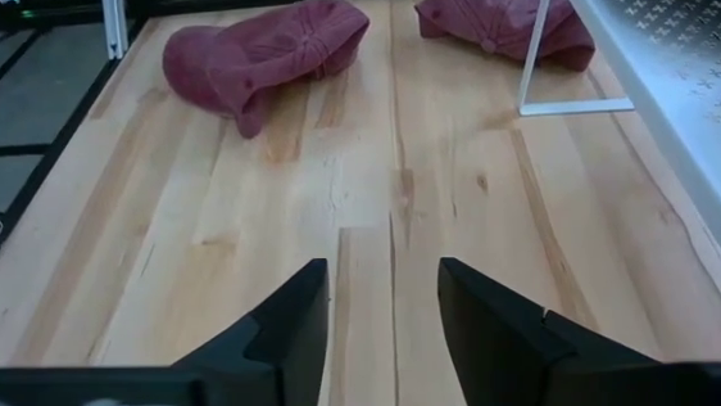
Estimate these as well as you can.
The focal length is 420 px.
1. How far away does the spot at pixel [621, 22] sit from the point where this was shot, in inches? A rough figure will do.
9in
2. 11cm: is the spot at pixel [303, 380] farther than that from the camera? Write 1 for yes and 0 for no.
0
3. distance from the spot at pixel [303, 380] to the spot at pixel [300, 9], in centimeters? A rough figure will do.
46cm
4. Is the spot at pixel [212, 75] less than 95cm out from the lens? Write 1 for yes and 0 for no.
1
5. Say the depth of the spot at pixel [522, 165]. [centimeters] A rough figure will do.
38cm
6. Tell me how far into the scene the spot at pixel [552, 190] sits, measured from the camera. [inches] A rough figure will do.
14in
